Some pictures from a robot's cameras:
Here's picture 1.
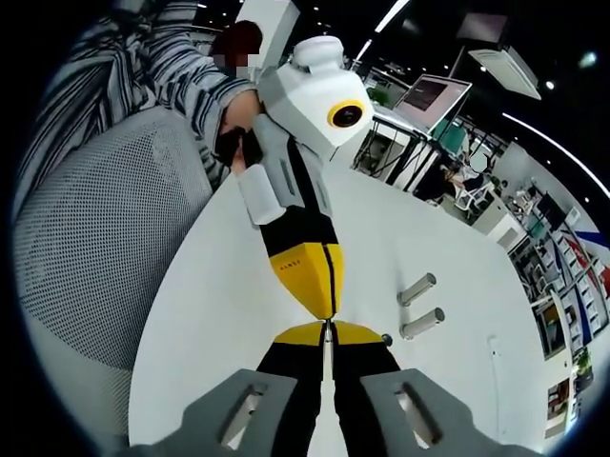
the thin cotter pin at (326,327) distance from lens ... 109 millimeters.
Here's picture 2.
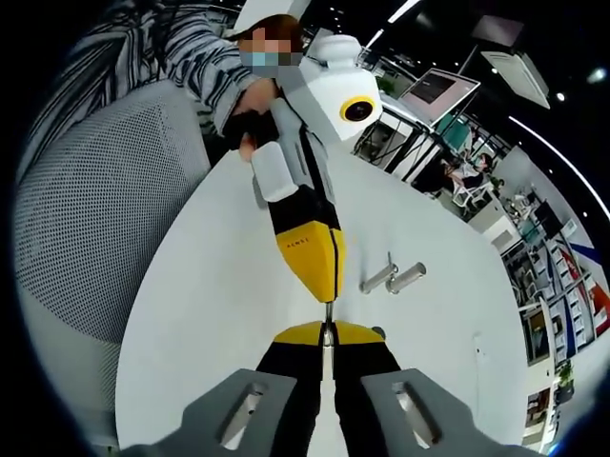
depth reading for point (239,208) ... 261 millimeters.
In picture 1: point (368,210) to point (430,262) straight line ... 170 millimeters.
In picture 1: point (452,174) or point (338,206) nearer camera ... Point (338,206).
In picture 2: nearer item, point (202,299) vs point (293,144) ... Point (293,144).
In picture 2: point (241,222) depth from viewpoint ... 249 millimeters.
